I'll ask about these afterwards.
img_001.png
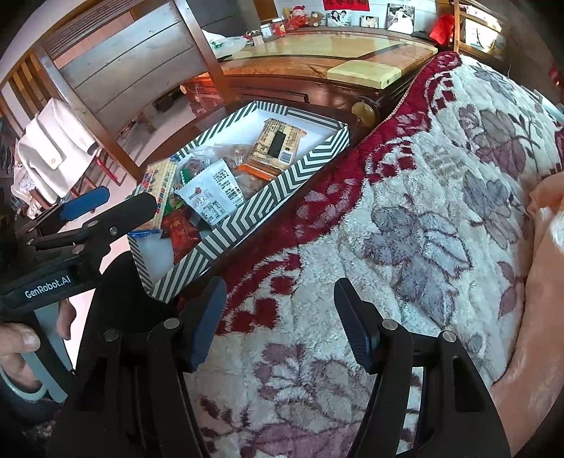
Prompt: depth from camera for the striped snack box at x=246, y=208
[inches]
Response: 8.9 in.

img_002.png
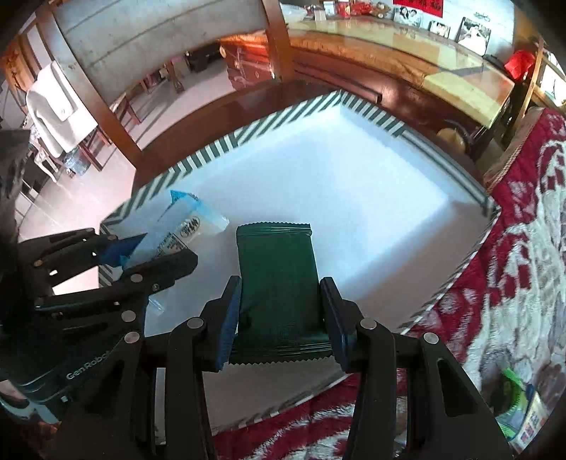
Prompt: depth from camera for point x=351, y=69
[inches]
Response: 17.6 in.

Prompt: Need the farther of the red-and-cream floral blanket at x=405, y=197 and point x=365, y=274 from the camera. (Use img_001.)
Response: The red-and-cream floral blanket at x=405, y=197.

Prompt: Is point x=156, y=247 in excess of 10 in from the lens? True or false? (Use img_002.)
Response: False.

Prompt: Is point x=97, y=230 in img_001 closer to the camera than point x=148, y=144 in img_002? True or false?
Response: True.

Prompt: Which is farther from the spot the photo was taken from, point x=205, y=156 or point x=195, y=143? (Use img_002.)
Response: Point x=195, y=143.

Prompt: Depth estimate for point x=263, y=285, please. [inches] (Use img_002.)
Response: 4.7 in.

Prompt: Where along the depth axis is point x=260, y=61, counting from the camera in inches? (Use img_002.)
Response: 30.5 in.

